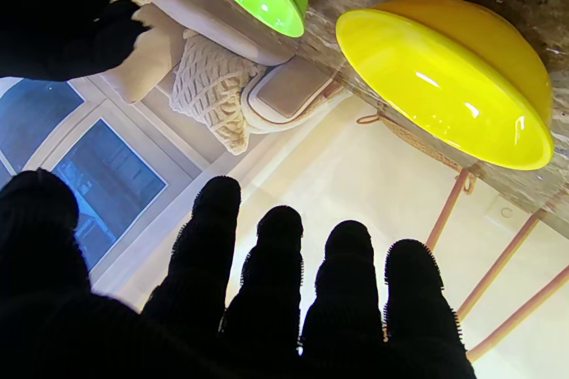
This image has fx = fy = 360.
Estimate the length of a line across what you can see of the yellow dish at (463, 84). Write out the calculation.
True size ~ 10.7 cm
Edges: (366, 9), (549, 131)
Size in pixels = sqrt((549 - 366)**2 + (131 - 9)**2) = 220 px
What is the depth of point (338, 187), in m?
0.53
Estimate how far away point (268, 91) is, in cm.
61.4
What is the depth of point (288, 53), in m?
0.62
